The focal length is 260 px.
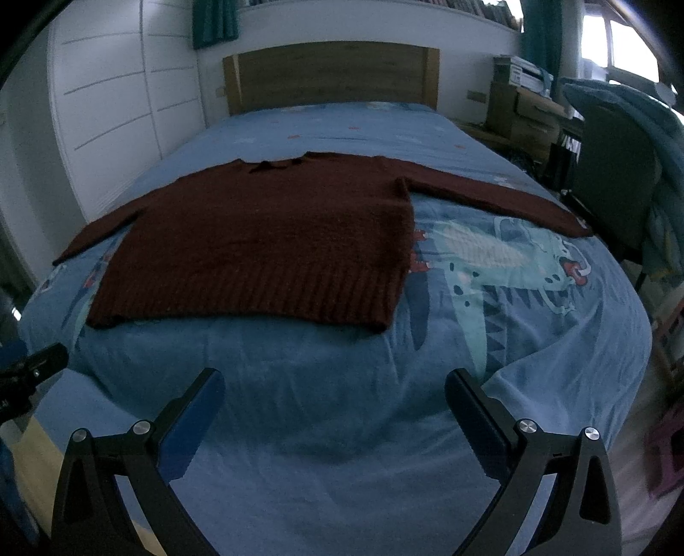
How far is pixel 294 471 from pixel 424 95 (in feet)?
7.307

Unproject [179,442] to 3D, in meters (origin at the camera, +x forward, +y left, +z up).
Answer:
(0.065, 0.053, -0.050)

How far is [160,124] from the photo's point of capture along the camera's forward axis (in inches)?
46.99

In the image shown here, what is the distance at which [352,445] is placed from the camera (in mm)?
156

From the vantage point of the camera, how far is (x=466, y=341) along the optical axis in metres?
0.219

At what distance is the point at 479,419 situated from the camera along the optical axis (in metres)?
0.076

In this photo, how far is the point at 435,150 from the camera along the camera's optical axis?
2.109 feet

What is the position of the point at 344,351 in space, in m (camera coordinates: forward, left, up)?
(0.206, -0.005, -0.048)

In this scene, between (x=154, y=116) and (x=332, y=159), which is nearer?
(x=332, y=159)

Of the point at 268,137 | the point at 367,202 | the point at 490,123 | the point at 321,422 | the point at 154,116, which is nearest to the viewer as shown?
the point at 321,422

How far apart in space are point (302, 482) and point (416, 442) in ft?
0.267

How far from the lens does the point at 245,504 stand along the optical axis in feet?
0.398

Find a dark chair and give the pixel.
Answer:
[611,180]

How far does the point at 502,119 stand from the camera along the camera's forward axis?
1.343m

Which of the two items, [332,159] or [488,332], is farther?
[332,159]

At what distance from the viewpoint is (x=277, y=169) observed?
18.98 inches

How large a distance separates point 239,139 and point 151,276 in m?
0.815

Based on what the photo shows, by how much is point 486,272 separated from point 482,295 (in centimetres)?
4.3
